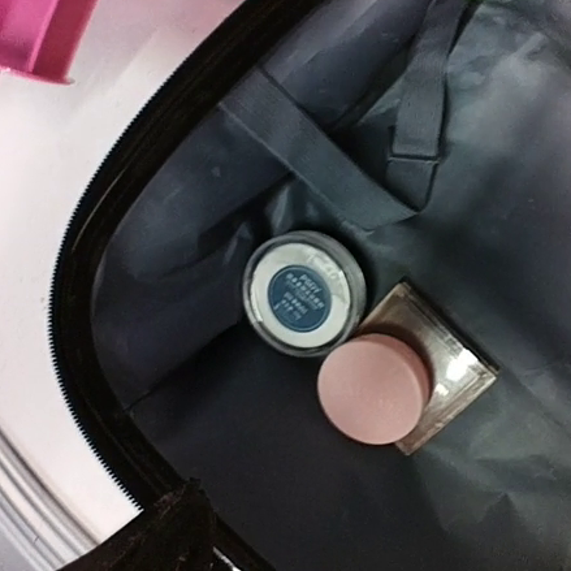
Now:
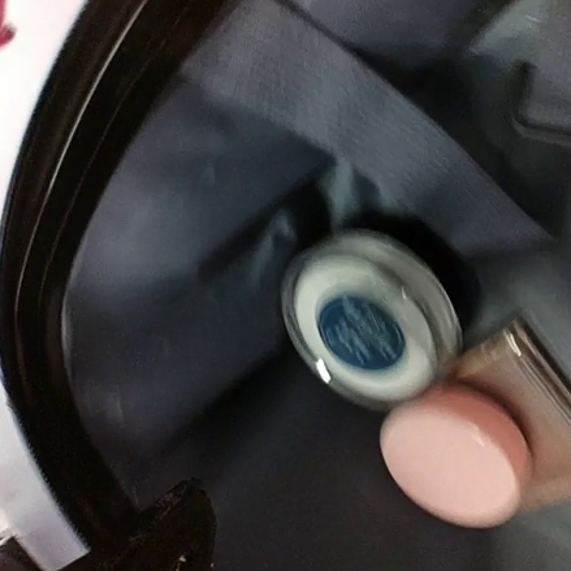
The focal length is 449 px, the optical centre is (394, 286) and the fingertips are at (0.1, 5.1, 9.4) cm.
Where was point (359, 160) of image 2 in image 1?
[301, 171]
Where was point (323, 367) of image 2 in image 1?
[269, 331]
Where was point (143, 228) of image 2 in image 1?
[173, 201]
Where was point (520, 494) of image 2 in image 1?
[422, 409]
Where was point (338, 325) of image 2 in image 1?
[283, 292]
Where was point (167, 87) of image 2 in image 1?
[208, 114]
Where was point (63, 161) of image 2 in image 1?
[137, 154]
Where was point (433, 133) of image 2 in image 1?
[342, 157]
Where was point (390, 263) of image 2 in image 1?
[320, 244]
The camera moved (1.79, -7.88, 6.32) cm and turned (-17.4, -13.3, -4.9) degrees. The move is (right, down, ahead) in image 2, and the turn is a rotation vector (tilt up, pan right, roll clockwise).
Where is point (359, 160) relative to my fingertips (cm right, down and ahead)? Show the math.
Match in image 1: (301, 171)
Lens distortion: small
Without the rotation = (301, 171) rotated by (17.4, 13.3, 4.9) degrees = (419, 8)
Disparity in y = 8 - 160 = -152 px
Pixels from centre = 8 - 286 = -278 px
Depth = (focal length × move down - pixels from centre × move ahead) / disparity = (449 × (-7.88) - (-278) × 6.32) / (-152) = (-3538.12 - (-1756.96)) / (-152) = -1781.16 / (-152) = 11.7 cm
Right of the camera = (x - centre x) × depth / focal length = (359 - 394) × 11.7 / 449 = -0.9 cm
Down from the camera = (y - centre y) × depth / focal length = (160 - 286) × 11.7 / 449 = -3.3 cm
Offset = (right, down, depth) - fingertips = (-0.9, -3.3, 11.7) - (0.1, 5.1, 9.4) = (-1.0, -8.4, 2.3) cm
Between the fingers? no
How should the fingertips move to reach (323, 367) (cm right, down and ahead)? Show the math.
Match in image 1: (269, 331)
Lens distortion: small
Without the rotation = (269, 331) rotated by (17.4, 13.3, 4.9) degrees = (378, 187)
Disparity in y = 187 - 367 = -180 px
Pixels from centre = 187 - 286 = -99 px
Depth = (focal length × move down - pixels from centre × move ahead) / disparity = (449 × (-7.88) - (-99) × 6.32) / (-180) = (-3538.12 - (-625.68)) / (-180) = -2912.44 / (-180) = 16.2 cm
Right of the camera = (x - centre x) × depth / focal length = (323 - 394) × 16.2 / 449 = -2.6 cm
Down from the camera = (y - centre y) × depth / focal length = (367 - 286) × 16.2 / 449 = 2.9 cm
Offset = (right, down, depth) - fingertips = (-2.6, 2.9, 16.2) - (0.1, 5.1, 9.4) = (-2.7, -2.2, 6.8) cm
Between the fingers? no
